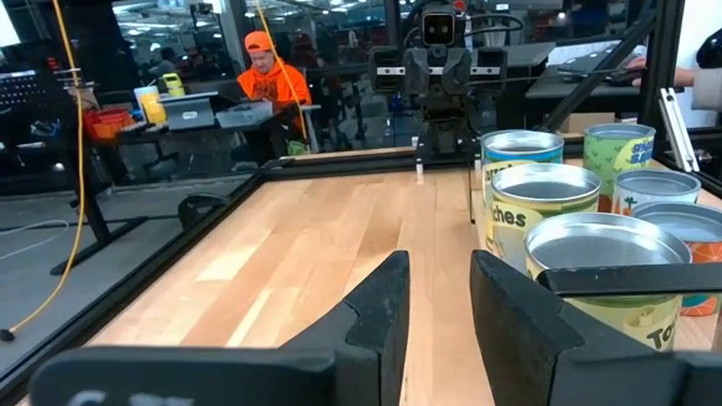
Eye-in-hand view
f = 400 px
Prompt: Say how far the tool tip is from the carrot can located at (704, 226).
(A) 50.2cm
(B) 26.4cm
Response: (B)

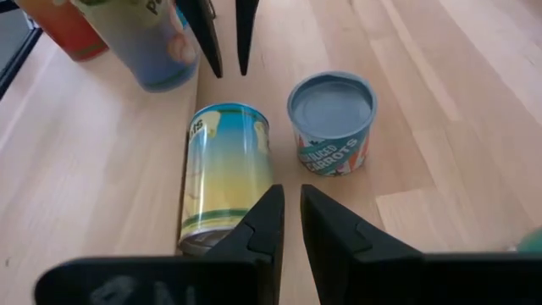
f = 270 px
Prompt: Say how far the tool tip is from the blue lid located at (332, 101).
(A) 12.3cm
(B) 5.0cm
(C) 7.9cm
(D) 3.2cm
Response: (A)

